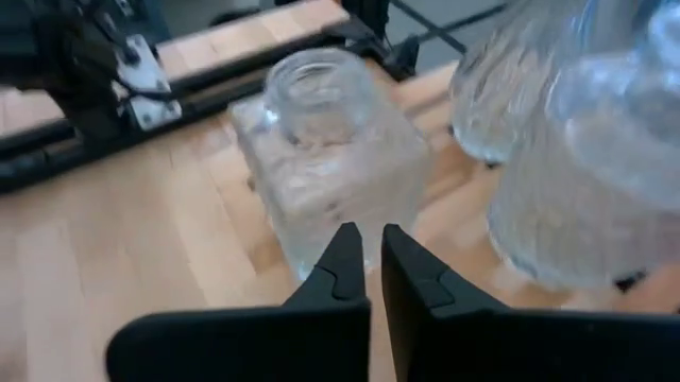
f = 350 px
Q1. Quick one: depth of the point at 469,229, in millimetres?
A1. 169 mm.

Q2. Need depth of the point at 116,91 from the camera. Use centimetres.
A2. 41.4 cm.

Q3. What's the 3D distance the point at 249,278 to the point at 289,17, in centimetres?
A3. 45.0 cm.

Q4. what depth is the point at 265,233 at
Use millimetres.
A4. 353 mm.

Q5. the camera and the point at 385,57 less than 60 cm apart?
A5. Yes.

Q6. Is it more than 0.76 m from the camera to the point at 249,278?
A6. No.

